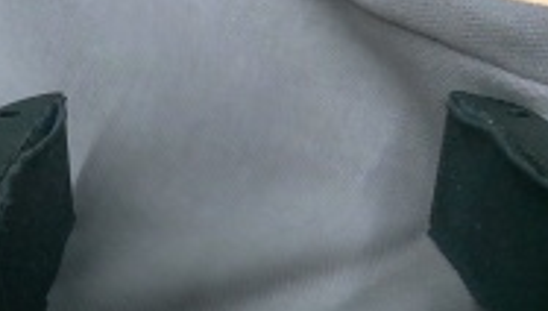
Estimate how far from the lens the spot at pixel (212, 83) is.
14.6 cm
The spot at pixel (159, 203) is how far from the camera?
14.0 cm
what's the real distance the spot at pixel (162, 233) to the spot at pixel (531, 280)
7.8 cm
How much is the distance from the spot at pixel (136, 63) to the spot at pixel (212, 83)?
1.9 cm
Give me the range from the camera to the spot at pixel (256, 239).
13.9 cm
